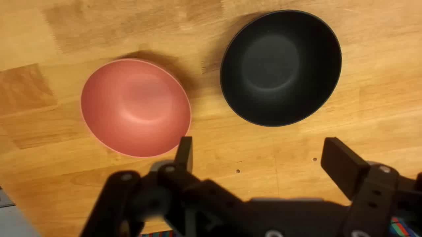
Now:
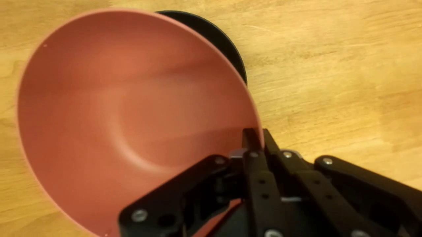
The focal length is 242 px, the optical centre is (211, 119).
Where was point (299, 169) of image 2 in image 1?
on the gripper
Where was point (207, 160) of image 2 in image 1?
on the gripper
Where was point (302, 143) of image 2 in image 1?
[368, 109]
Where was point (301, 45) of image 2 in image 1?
[387, 26]
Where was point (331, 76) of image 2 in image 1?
[408, 54]
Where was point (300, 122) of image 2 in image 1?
[371, 93]
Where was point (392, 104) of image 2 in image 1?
out of view
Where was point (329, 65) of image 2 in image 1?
[409, 43]
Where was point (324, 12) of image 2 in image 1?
out of view
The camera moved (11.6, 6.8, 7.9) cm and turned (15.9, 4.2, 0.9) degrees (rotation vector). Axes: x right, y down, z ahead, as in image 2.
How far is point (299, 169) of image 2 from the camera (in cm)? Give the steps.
Match in image 1: it moves with the camera, so can't triangulate
Depth ≈ 11.1 cm
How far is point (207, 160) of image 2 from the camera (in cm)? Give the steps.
Match in image 1: it moves with the camera, so can't triangulate
Depth ≈ 12.1 cm
